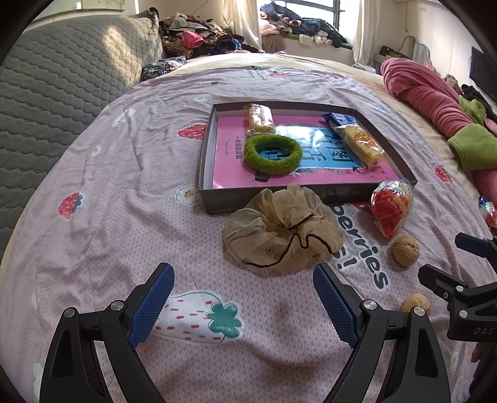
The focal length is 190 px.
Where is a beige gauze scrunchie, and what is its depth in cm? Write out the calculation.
Location: (282, 230)
Edge pixels: (260, 191), (299, 269)
Apparent size = √((299 − 260)² + (269 − 191)²) = 87 px
Real size ≈ 7.9 cm
Depth = focal length × real size / apparent size = 190 × 7.9 / 87 = 17.3 cm
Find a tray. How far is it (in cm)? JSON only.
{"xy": [230, 178], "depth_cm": 23.7}
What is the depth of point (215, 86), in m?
0.450
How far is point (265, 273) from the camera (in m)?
0.163
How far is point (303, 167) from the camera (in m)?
0.246
